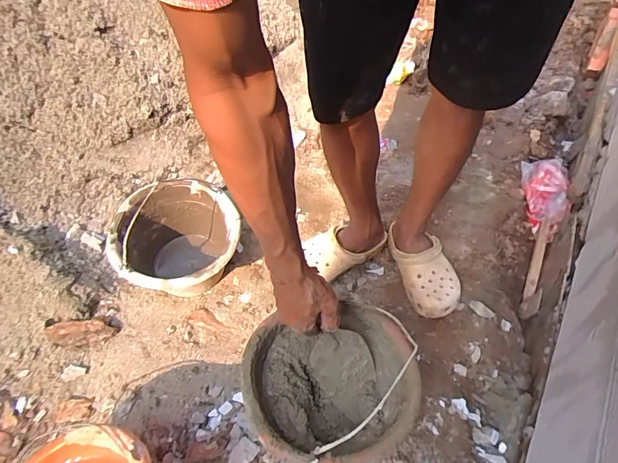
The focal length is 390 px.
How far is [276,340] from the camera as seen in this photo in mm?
615

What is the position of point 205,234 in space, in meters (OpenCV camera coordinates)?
(-0.238, 0.006, 0.896)

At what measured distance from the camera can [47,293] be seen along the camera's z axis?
2.512ft

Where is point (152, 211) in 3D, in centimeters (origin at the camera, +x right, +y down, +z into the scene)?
(-34.3, -4.4, 85.7)

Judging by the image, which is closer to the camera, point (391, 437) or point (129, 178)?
point (391, 437)

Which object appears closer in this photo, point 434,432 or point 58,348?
point 434,432

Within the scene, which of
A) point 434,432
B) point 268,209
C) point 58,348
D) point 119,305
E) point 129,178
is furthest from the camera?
point 129,178

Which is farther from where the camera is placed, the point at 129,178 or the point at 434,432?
the point at 129,178

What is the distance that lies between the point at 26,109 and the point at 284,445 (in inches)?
35.69

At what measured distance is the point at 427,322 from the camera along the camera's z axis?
784mm

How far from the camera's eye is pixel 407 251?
820mm

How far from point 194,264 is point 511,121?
3.255 ft

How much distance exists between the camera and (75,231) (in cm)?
90.0

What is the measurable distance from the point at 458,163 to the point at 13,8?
0.970 metres

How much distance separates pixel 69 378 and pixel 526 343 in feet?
3.026

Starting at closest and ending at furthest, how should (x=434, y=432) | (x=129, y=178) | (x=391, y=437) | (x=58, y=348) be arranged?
(x=391, y=437)
(x=434, y=432)
(x=58, y=348)
(x=129, y=178)

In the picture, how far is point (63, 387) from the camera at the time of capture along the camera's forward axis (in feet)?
2.427

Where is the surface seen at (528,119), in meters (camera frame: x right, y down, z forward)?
(0.645, -0.329, 1.154)

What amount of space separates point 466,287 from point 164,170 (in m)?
0.776

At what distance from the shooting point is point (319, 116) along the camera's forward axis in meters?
0.569

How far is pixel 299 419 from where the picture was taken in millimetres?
551

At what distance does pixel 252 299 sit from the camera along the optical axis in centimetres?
83.1

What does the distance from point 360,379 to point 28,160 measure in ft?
2.875
